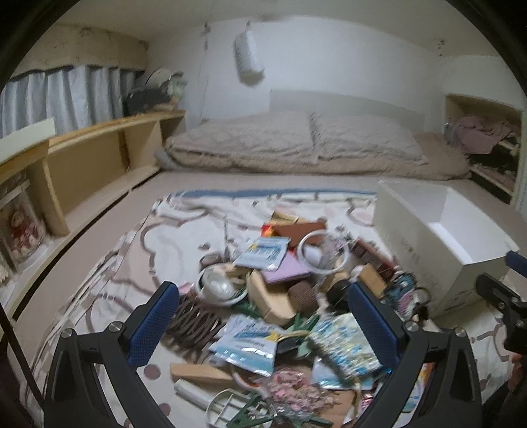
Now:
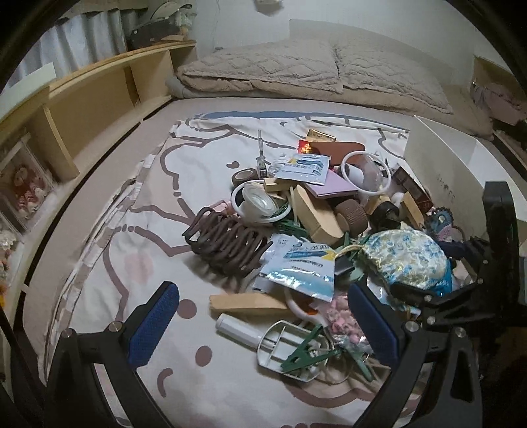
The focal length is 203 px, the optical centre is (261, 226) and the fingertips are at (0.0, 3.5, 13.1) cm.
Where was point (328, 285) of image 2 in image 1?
[268, 362]
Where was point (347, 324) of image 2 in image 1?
[288, 395]
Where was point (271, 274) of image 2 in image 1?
[219, 350]
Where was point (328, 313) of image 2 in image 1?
[269, 385]
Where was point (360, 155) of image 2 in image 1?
[319, 235]
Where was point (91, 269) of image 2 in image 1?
[74, 325]
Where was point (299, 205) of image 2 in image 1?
[253, 290]
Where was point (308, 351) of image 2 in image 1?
[248, 415]
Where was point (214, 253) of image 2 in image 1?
[176, 328]
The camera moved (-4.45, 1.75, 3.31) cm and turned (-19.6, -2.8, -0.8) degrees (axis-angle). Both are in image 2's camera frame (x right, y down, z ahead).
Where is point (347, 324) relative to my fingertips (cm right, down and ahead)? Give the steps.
Match in image 1: (288, 395)
Lens distortion: too large to triangulate
Depth ~ 15.2 cm
Right of the camera ~ 7.5 cm
Down from the camera ~ 8.6 cm
Offset = (right, down, depth) - fingertips = (7.5, 8.6, 15.2) - (0.0, 3.5, 13.1) = (7.5, 5.1, 2.1) cm
Between the fingers? no
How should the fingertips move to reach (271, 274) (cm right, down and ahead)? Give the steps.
Match in image 1: (219, 350)
Lens distortion: too large to triangulate
Depth ~ 17.3 cm
Right of the camera = (x - centre x) * depth / focal length = (271 - 261) * 17.3 / 203 = 0.9 cm
Down from the camera = (y - centre y) * depth / focal length = (274 - 226) * 17.3 / 203 = 4.1 cm
Offset = (right, down, depth) - fingertips = (0.9, 4.1, 17.3) - (0.0, 3.5, 13.1) = (0.9, 0.6, 4.2) cm
Between the fingers? no
